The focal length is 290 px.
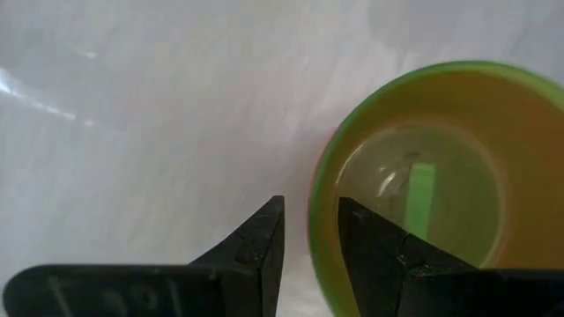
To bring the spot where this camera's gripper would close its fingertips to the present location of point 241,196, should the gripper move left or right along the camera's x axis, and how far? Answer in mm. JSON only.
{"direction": "left", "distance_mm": 34}

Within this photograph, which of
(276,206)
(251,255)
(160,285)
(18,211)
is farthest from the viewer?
(18,211)

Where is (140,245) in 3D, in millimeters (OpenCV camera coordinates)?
(-76, 45, 149)

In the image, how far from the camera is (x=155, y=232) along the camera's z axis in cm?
14.9

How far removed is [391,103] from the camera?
115 mm

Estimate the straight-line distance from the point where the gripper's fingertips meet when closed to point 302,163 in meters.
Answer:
0.04

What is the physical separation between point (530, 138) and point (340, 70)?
8.8 cm

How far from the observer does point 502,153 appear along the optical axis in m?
0.12

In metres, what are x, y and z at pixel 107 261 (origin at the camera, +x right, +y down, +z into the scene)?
(-0.094, 0.053, 0.149)

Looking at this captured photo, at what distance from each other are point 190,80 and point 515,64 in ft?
0.57

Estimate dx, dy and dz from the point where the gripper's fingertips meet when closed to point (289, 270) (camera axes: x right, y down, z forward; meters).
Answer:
(-0.008, 0.040, 0.040)

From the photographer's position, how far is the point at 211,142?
0.492 feet

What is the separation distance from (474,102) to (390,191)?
0.168 ft

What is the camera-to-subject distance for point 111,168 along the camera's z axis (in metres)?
0.15

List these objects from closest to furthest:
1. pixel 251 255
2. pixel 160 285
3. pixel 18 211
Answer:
pixel 160 285 → pixel 251 255 → pixel 18 211

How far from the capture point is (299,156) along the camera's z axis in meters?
0.15

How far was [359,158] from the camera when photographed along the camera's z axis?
0.434ft

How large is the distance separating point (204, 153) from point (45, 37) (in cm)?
10.5

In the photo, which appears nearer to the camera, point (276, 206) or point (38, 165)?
point (276, 206)

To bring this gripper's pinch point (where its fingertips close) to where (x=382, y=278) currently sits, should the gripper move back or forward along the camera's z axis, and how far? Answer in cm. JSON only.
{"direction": "back", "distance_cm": 4.4}

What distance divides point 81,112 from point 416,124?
0.17 m

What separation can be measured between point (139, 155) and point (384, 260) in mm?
133

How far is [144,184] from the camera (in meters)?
0.15

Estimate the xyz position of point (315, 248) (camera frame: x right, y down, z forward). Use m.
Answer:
(0.011, 0.033, 0.105)

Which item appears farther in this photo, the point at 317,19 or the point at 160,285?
the point at 317,19

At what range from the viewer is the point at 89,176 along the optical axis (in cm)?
14.9

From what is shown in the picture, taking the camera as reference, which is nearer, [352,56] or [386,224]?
[386,224]
